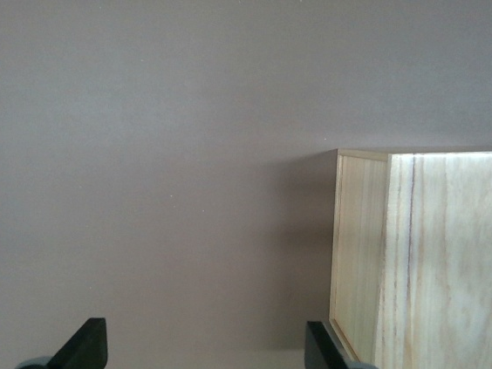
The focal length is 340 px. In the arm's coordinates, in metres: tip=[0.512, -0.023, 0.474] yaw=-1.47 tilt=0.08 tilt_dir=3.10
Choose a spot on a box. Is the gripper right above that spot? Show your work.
Box: at (422, 270)
Where the gripper would land: (225, 202)
Error right in the picture ≈ 0.263 m
Error up in the picture ≈ -0.067 m
Picture right, in the arm's axes = (cos(yaw), sin(yaw)) = (cos(-1.47), sin(-1.47)) = (0.101, -0.995)
Picture up, in the arm's axes = (-sin(yaw), cos(yaw)) = (0.995, 0.101)
Move = error right × picture right + error up × picture up = 0.263 × (0.101, -0.995) + (-0.067) × (0.995, 0.101) = (-0.040, -0.268) m
Target = tip + move = (0.512, -0.023) + (-0.040, -0.268) = (0.472, -0.291) m
Distance to move = √((-0.040)² + (-0.268)²) = 0.271 m
Lined up (within 0.02 m)? 0.271 ≥ 0.02, so no
